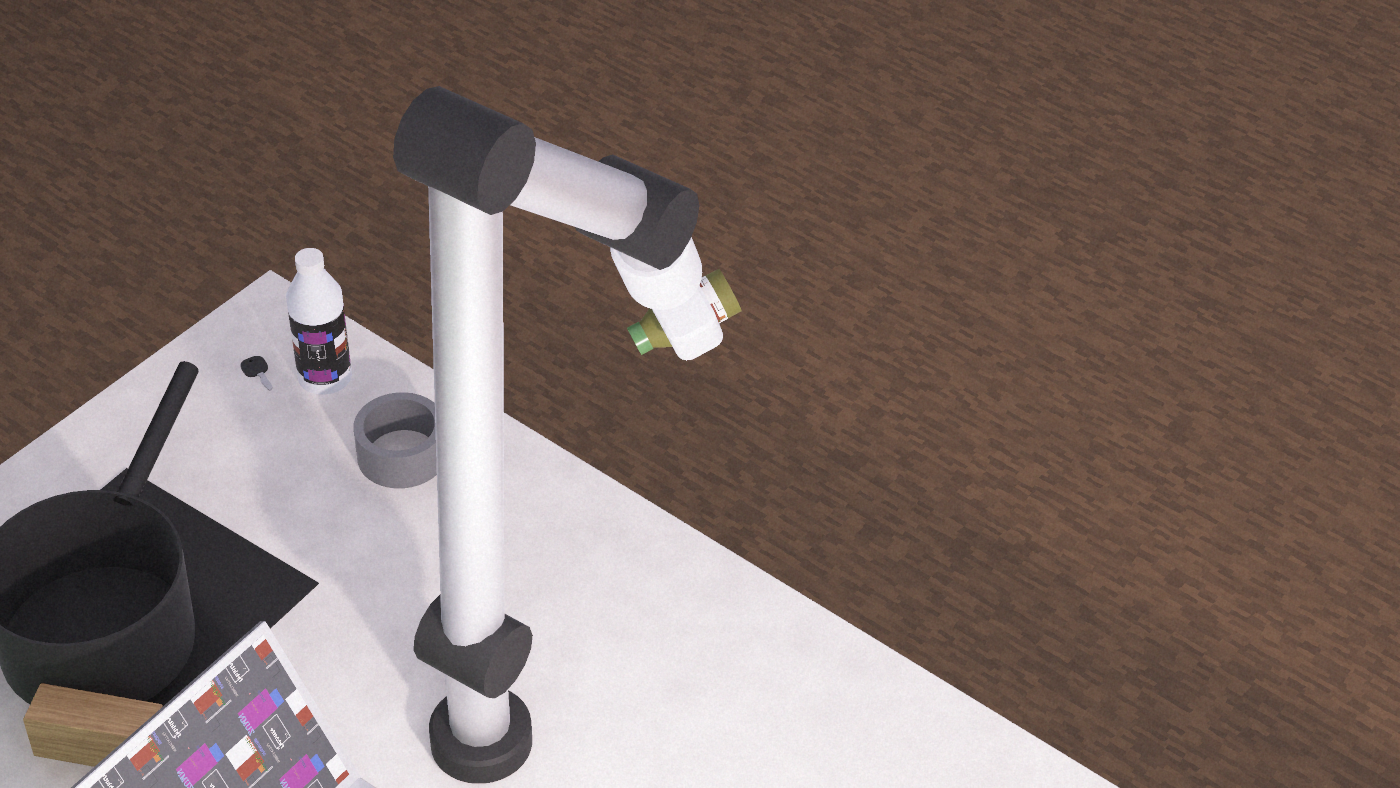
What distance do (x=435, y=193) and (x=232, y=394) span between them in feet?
2.912

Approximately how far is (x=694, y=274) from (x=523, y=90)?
2303 millimetres

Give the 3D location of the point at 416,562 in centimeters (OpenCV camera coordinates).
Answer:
(-29.4, 17.5, 257.2)

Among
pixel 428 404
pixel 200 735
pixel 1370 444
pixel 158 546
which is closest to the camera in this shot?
pixel 200 735

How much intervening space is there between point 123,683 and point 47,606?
0.168 m

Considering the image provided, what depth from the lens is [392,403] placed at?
267.4cm

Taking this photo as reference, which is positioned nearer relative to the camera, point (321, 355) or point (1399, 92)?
point (321, 355)

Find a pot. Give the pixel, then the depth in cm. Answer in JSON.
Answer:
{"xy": [99, 583], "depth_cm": 253.9}

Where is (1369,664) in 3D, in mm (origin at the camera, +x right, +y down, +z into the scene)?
(968, 391, 3582)

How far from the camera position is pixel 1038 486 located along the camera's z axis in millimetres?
3821

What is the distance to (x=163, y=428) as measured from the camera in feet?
8.281

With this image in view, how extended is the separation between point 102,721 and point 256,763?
0.171 meters

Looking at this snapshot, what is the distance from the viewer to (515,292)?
13.499 feet

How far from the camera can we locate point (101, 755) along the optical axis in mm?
2367

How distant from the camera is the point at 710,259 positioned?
13.706 feet

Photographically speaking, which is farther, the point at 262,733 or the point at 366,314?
the point at 366,314

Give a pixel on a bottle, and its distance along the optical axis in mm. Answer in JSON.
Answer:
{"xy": [318, 326], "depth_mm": 2669}

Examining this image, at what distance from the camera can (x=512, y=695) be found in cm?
240.8

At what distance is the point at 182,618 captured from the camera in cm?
243.6
